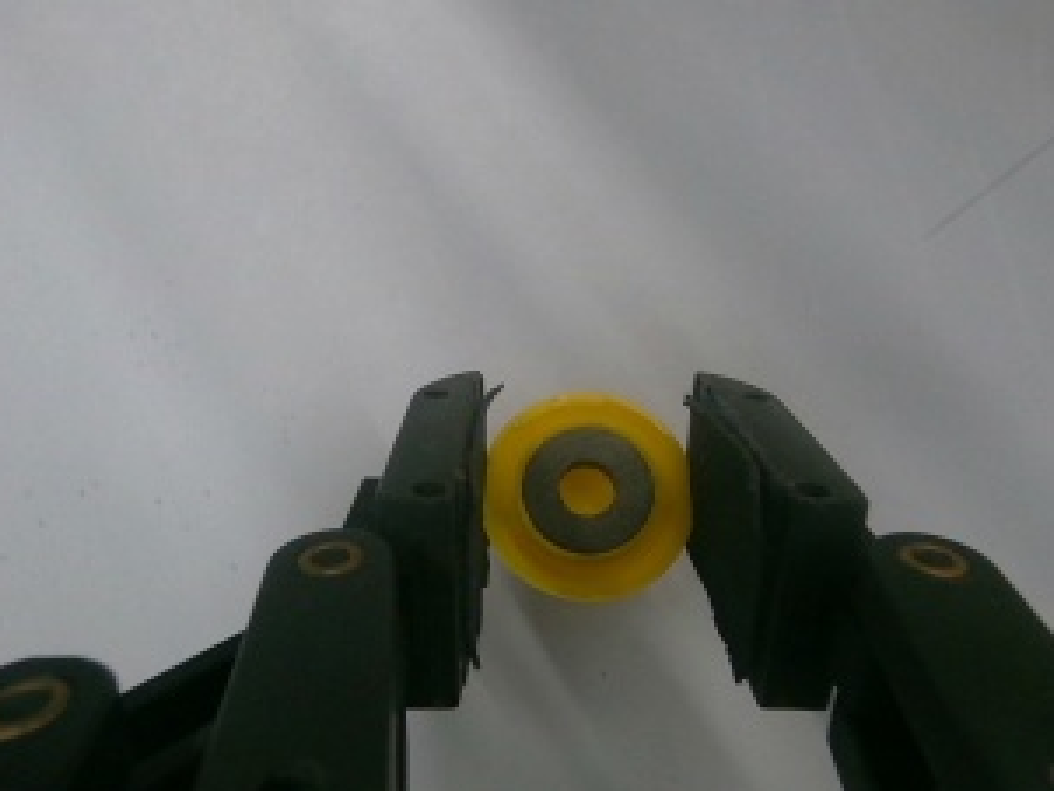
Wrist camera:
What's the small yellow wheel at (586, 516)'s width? 23 millimeters.
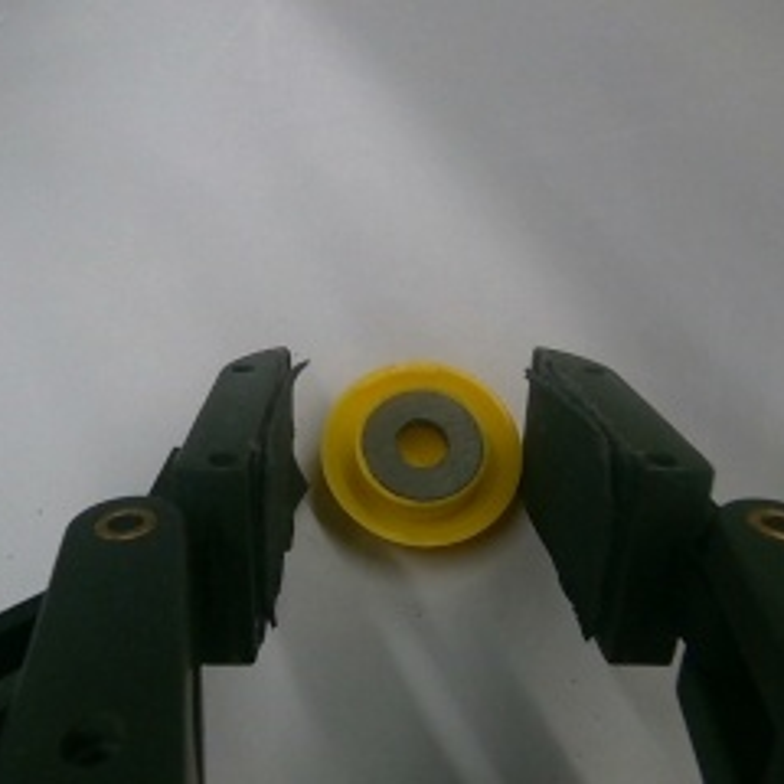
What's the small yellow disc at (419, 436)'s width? 26 millimeters.
